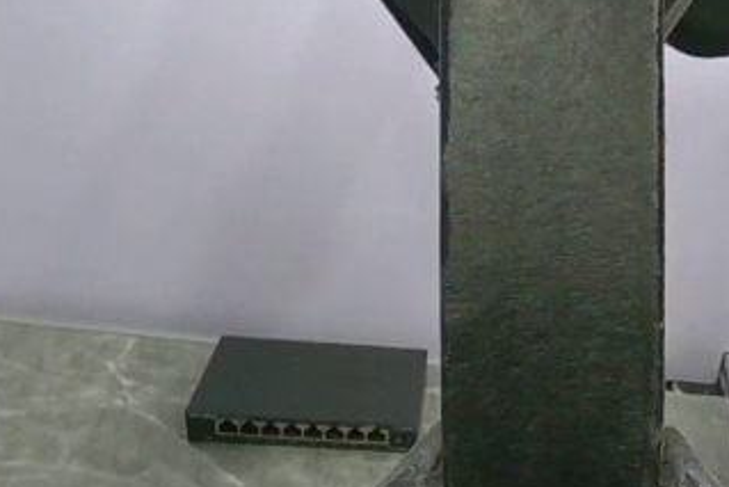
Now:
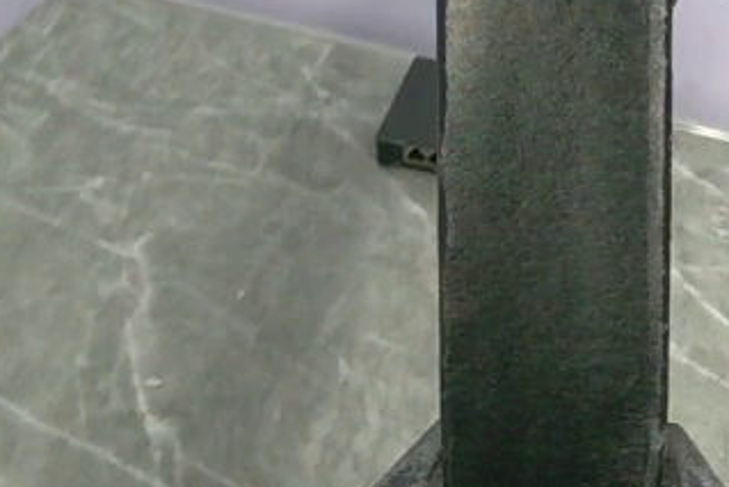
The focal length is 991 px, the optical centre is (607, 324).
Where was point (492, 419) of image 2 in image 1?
on the gripper
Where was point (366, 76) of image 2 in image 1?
[173, 362]
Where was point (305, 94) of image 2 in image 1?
[109, 386]
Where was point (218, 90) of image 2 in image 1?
[15, 392]
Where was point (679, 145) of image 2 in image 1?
hidden
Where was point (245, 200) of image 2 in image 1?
out of view
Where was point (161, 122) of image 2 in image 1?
out of view
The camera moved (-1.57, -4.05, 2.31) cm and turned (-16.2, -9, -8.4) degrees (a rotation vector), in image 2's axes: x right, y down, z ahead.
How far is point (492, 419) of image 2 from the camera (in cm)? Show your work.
Same point in image 1: it moves with the camera, so can't triangulate
Depth by eye: about 11.1 cm
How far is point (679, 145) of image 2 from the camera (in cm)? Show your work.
Same point in image 1: hidden, so can't triangulate
Depth by eye: about 75.6 cm
